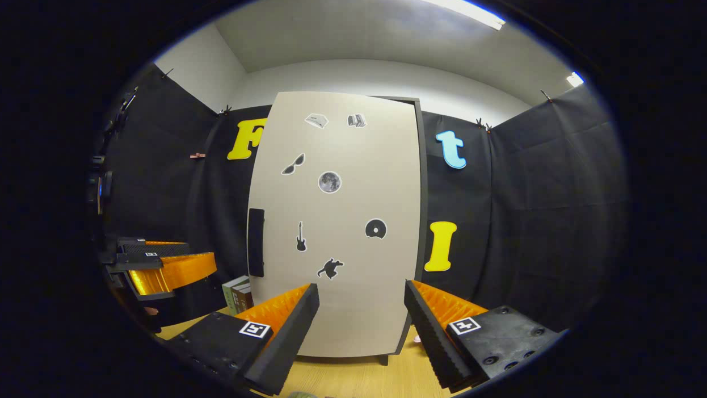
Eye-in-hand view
- depth from camera for the point at <451, 158>
Answer in centimetres. Reply in plain English.
- By my estimate, the point at <451, 158> is 78.8 cm from the camera.
- what is distance of the point at <446, 75> to the camera
Answer in centimetres. Reply in plain English.
- The point at <446, 75> sits 97.0 cm from the camera.
- From this vantage point, how far off is the point at <482, 170>, in centimetres? Reply in plain English.
- In camera coordinates, the point at <482, 170> has a depth of 76.1 cm.
- Checking: how far is the point at <446, 75> from the point at <482, 170>, in centimetres? Reply in plain English.
- The point at <446, 75> and the point at <482, 170> are 95.2 cm apart.
- Estimate the distance between the camera and the point at <208, 143>. Answer in centimetres. Reply in plain English.
- The point at <208, 143> is at a depth of 85.2 cm.
- distance camera the point at <206, 209>
Answer in centimetres. Reply in plain English.
- The point at <206, 209> has a depth from the camera of 80.6 cm.
- please estimate depth for the point at <236, 91>
Answer in centimetres. Reply in plain English.
- The image puts the point at <236, 91> at a depth of 95.2 cm.
- camera to the point at <429, 311> distance pls
Answer in centimetres. Reply in plain English.
- The depth of the point at <429, 311> is 8.2 cm.
